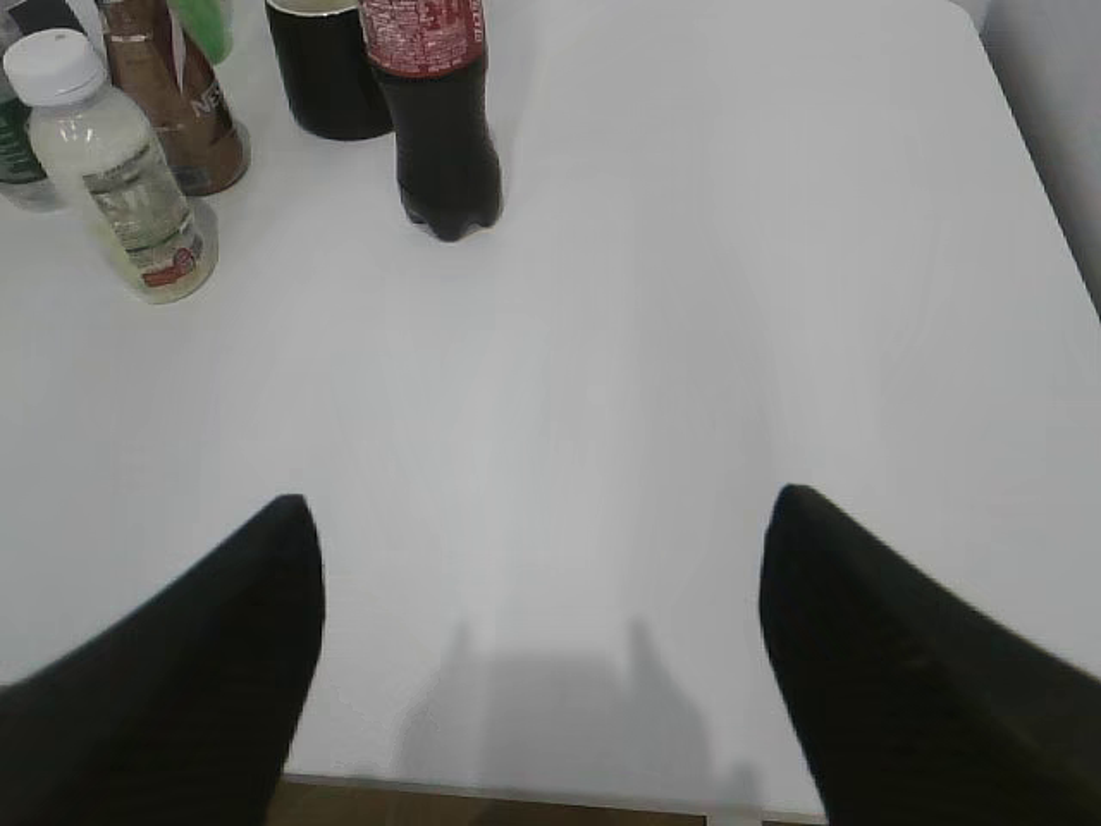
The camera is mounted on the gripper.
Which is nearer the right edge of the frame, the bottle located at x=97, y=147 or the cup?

the cup

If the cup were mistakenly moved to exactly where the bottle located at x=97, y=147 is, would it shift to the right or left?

left

